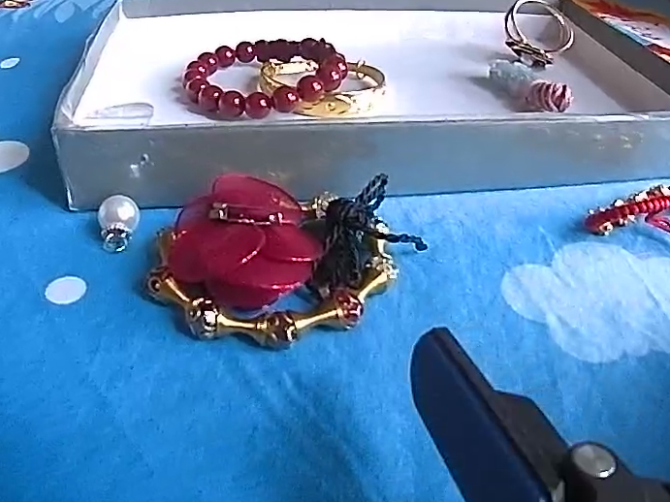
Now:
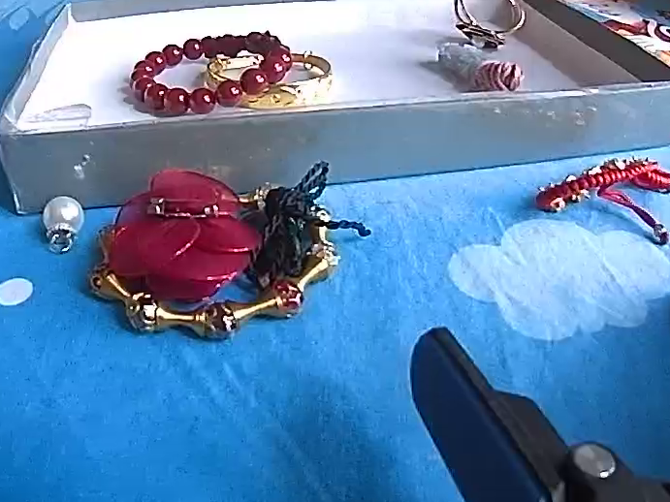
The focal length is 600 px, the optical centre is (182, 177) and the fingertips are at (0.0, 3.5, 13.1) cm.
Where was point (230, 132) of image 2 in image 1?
[287, 138]
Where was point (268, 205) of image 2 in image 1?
[329, 216]
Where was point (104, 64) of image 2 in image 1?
[155, 62]
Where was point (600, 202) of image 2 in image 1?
[646, 227]
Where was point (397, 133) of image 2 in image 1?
[449, 148]
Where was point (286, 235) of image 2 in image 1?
[346, 246]
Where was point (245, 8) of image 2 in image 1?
[298, 13]
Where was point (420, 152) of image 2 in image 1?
[471, 169]
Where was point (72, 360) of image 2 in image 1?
[126, 363]
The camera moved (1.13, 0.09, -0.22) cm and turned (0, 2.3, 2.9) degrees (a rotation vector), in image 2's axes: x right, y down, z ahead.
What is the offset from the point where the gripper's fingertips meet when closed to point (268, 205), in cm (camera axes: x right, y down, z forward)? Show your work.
Same point in image 1: (329, 216)
Lens distortion: small
Corrected for the turn = (329, 216) rotated by (0, -2.3, -2.9) degrees = (305, 209)
Disparity in x = 305 - 268 = 37 px
Pixels from centre = 305 - 182 = 123 px
Depth = (focal length * move right - pixels from centre * move ahead) / disparity = (600 * 1.13 - 123 * (-0.22)) / 37 = (678 - (-27.06)) / 37 = 705.06 / 37 = 19.1 cm
Right of the camera = (x - centre x) * depth / focal length = (268 - 182) * 19.1 / 600 = 2.7 cm
Down from the camera = (y - centre y) * depth / focal length = (205 - 177) * 19.1 / 600 = 0.9 cm
From the fingertips = (right, down, depth) - fingertips = (2.7, 0.9, 19.1) - (0.0, 3.5, 13.1) = (2.7, -2.6, 6.0) cm
Between the fingers? no
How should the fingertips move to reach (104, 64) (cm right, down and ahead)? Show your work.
Same point in image 1: (155, 62)
Lens distortion: small
Corrected for the turn = (155, 62) rotated by (0, -2.3, -2.9) degrees = (125, 64)
Disparity in x = 125 - 104 = 21 px
Pixels from centre = 125 - 182 = -57 px
Depth = (focal length * move right - pixels from centre * move ahead) / disparity = (600 * 1.13 - (-57) * (-0.22)) / 21 = (678 - 12.54) / 21 = 665.46 / 21 = 31.7 cm
Right of the camera ≈ -4.2 cm
Down from the camera ≈ -6.1 cm
From the fingertips = (right, down, depth) - fingertips = (-4.2, -6.1, 31.7) - (0.0, 3.5, 13.1) = (-4.2, -9.6, 18.6) cm
Between the fingers? no
